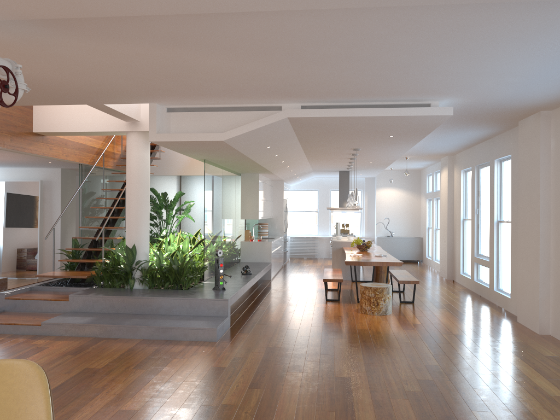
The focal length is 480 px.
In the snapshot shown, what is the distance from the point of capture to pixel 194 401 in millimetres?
3744

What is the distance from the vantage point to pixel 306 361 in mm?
4743

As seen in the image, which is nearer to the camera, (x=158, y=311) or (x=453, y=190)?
(x=158, y=311)

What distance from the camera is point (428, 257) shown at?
1349cm

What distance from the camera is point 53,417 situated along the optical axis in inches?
88.9

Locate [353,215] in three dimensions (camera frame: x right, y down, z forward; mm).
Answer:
(2303, 181, 15296)

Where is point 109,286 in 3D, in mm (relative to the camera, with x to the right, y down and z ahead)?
(-2442, 1098, 6931)

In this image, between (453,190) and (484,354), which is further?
(453,190)

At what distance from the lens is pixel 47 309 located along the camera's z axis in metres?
6.28

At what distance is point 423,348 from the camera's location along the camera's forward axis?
5227 millimetres

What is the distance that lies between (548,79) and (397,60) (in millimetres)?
1592

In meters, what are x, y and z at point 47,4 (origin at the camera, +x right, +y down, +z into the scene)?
(-1.31, -1.16, 2.73)

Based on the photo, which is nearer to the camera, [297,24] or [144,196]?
[297,24]

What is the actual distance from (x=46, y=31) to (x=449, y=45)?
288cm

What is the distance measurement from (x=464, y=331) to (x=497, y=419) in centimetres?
263

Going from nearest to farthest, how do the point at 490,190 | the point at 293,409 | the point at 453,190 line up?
the point at 293,409 → the point at 490,190 → the point at 453,190

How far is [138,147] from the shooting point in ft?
22.4

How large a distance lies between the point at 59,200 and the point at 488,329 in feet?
28.3

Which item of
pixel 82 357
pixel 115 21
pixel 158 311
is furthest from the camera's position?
pixel 158 311

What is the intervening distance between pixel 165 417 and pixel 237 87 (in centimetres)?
307

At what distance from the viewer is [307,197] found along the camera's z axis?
15.5 m

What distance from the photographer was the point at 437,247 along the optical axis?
12.5 meters

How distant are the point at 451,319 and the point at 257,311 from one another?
2.72 meters
